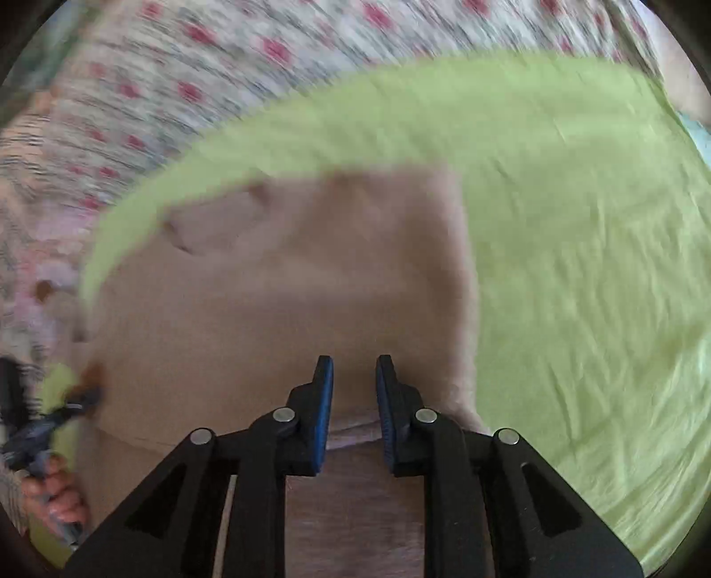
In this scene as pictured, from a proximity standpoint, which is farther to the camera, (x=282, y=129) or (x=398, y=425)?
(x=282, y=129)

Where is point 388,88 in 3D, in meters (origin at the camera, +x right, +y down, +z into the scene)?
(0.039, -0.232, 0.242)

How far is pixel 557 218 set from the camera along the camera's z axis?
13.5cm

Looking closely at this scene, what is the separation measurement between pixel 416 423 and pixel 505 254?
4.51 inches

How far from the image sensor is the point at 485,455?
5.9 cm

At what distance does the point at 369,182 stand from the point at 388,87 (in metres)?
0.186

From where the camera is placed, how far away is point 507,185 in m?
0.161

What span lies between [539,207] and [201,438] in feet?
0.683

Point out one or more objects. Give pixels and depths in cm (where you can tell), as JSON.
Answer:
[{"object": "sweater", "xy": [285, 294]}, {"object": "green sheet", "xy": [578, 222], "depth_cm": 12.7}]

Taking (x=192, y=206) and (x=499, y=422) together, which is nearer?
(x=499, y=422)

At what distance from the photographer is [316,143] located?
25.3 cm

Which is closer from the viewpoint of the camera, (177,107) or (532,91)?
(532,91)

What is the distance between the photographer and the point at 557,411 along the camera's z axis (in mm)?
88

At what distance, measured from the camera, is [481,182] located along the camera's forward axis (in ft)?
0.559

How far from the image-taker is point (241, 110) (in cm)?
31.1

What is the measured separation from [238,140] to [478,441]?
0.385 m

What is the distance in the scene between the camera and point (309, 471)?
6.3 cm

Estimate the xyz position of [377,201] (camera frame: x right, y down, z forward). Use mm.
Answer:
(14, -54, 150)
